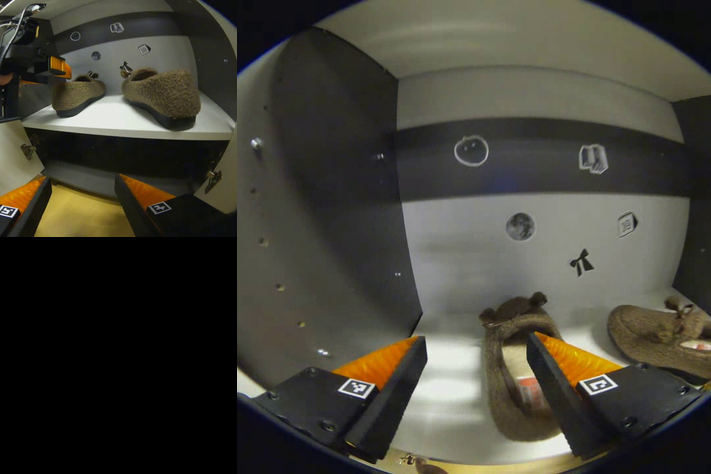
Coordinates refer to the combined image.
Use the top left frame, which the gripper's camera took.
How far away from the viewer does the cabinet shelf located at (120,120) sit, in m? Roughly is fine.
Answer:
0.23 m
Which is the more faraway one, the surface at (123,149) or the surface at (78,123)?
Answer:
The surface at (123,149)
checking depth order, the surface at (74,56) or the surface at (178,171) nearer the camera?
Answer:
The surface at (178,171)
Could you estimate how much farther the surface at (96,198) is from the camera than the surface at (143,82), in m? Roughly is fine.
Answer:
0.17 m
Compute the norm of the vector from the cabinet shelf located at (120,120) to the surface at (186,148). [m] Roughly is fine.
Answer:
0.31 m
